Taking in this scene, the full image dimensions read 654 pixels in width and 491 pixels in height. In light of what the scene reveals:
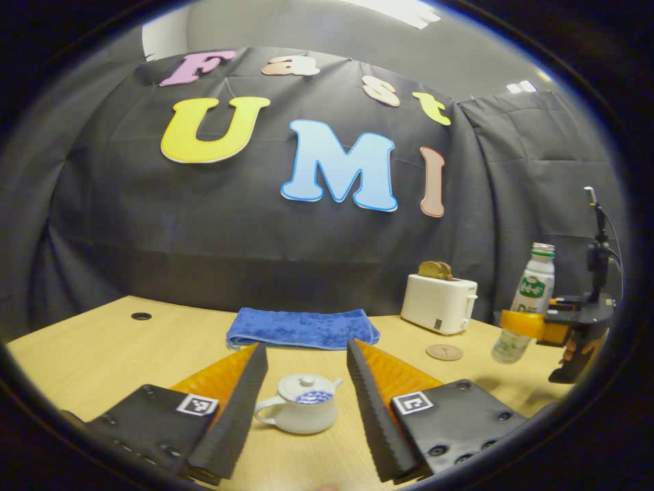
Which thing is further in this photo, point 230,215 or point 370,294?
point 370,294

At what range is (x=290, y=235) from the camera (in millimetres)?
582

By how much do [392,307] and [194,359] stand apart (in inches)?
24.01

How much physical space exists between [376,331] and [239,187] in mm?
565

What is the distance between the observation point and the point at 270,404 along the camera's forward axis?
15.5 centimetres

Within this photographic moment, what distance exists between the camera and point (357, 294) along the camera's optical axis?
647mm

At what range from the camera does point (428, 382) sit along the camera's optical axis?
3.04 inches

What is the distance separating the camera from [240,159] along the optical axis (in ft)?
1.769

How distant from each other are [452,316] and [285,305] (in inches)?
18.38

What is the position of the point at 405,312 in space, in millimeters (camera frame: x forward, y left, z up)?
(651, -260, -245)

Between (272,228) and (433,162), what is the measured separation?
2.275 ft

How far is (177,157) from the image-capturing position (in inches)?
18.54

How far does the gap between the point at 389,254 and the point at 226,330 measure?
529 mm

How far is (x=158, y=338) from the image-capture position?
1.008ft

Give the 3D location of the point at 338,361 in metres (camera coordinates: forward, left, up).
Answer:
(0.369, -0.029, -0.255)

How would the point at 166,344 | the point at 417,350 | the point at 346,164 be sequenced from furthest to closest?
1. the point at 346,164
2. the point at 417,350
3. the point at 166,344

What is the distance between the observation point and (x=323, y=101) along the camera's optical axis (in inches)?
24.70

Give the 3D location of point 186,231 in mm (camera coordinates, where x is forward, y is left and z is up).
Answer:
(501, 378, 45)

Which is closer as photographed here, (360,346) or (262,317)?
(360,346)

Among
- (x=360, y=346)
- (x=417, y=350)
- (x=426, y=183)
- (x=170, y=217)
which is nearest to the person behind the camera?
(x=360, y=346)

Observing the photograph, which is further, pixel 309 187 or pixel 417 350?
pixel 309 187

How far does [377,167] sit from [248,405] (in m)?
0.722

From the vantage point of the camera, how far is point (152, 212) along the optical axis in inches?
18.15
